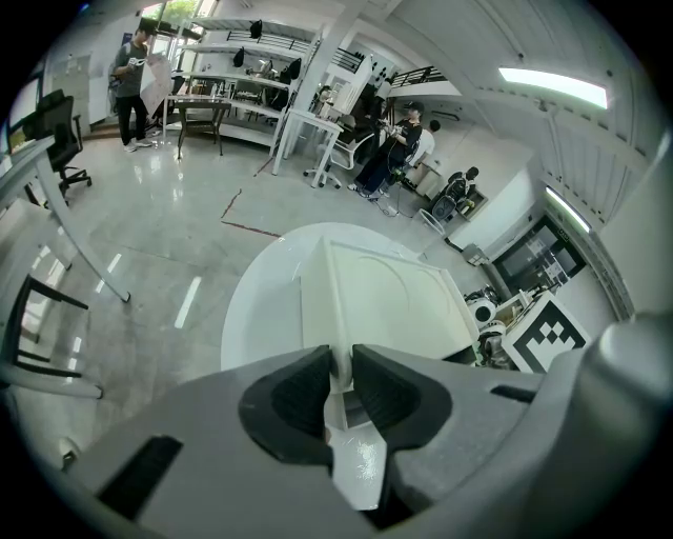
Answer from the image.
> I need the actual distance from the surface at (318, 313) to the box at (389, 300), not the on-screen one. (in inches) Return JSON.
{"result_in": 2.9}
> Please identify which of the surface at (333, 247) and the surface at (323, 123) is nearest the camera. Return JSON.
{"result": "surface at (333, 247)"}
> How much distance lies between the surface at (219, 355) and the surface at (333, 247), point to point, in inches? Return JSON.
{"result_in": 32.6}
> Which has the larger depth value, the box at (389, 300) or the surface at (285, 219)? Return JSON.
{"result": "surface at (285, 219)"}
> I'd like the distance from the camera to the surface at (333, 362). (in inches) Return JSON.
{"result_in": 4.3}
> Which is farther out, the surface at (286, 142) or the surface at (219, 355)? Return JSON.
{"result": "surface at (286, 142)"}
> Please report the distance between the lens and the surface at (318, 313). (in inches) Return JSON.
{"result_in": 5.6}
